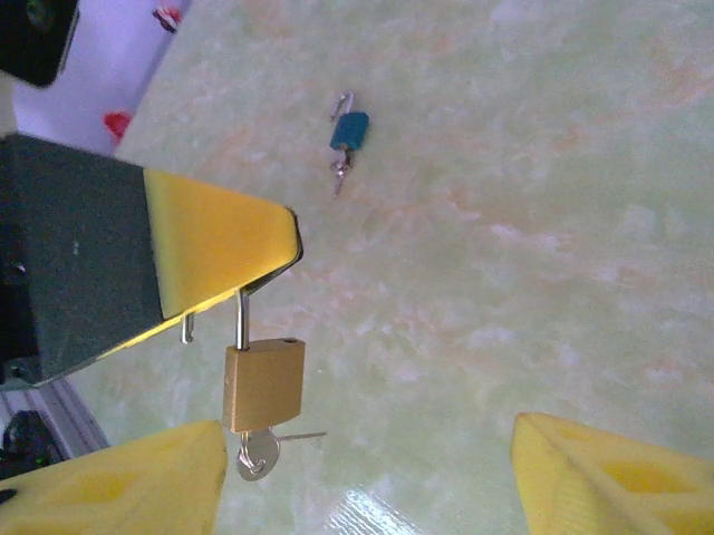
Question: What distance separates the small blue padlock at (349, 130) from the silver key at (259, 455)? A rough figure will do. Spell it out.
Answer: two hundred twenty-seven millimetres

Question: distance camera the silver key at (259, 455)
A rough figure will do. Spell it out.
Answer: one hundred thirty-four millimetres

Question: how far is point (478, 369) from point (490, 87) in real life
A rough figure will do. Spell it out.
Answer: one hundred sixty-five millimetres

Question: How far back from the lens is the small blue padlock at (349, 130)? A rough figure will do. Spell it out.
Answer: three hundred millimetres

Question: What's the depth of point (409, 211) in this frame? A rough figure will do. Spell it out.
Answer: two hundred sixty-one millimetres

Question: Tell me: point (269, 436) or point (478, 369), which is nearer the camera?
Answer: point (269, 436)

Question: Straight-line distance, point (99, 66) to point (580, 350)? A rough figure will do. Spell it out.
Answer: six hundred ninety millimetres

